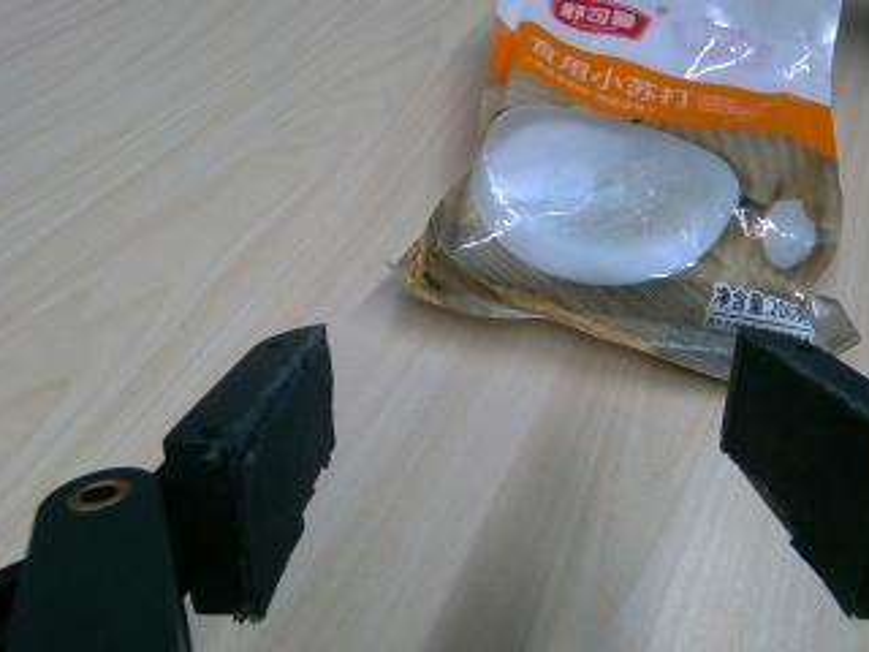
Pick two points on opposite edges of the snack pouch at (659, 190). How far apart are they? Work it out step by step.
Physical span ≈ 14.5 cm
Opposite edges: (449, 190), (840, 190)
Span in the image = 840 − 449 = 391 px
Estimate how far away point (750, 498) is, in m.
0.167
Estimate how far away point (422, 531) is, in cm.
15.7
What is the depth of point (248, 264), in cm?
21.0
